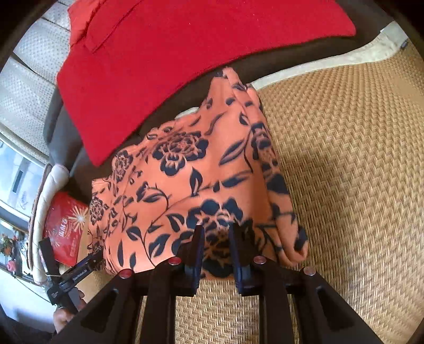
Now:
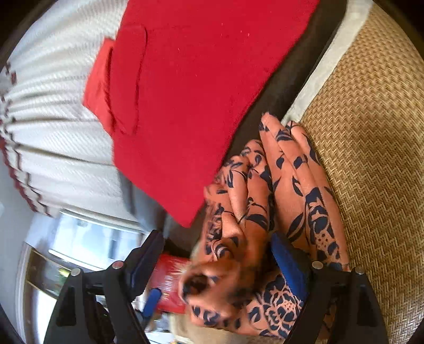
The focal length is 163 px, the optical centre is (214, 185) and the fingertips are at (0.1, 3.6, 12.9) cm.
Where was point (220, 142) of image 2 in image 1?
[174, 84]
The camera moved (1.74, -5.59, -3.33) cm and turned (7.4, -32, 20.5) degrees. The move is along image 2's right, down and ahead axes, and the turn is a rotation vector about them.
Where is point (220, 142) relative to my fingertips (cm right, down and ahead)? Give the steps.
Match in image 1: (174, 84)
Lens distortion: too large to triangulate
Estimated depth ≈ 35.6 cm
Right of the camera ≈ 1.4 cm
Down from the camera ≈ -9.7 cm
Offset = (right, down, depth) − fingertips = (1.4, -9.7, 35.6) − (0.1, 3.6, 12.9) = (1.3, -13.3, 22.7) cm
Is that point where the fingertips would close? no
